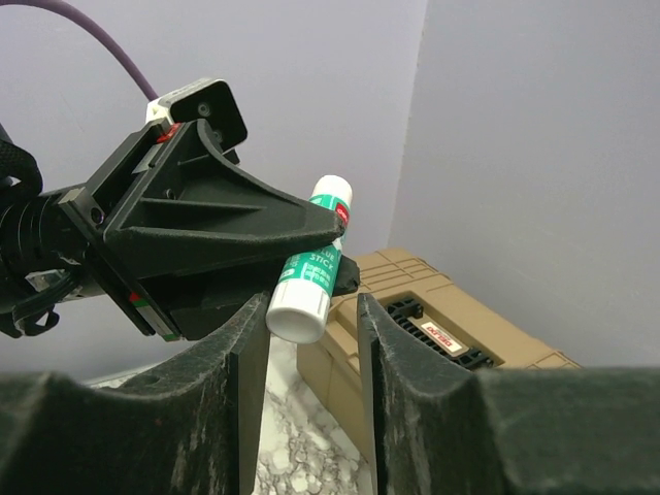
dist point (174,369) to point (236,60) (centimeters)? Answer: roughly 60.2 cm
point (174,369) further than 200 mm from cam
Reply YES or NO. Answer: NO
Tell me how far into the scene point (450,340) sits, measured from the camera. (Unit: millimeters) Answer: roughly 525 mm
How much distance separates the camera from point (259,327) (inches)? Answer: roughly 4.7 in
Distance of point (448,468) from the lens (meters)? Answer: roughly 0.050 m
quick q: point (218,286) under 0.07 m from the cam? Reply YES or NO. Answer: NO
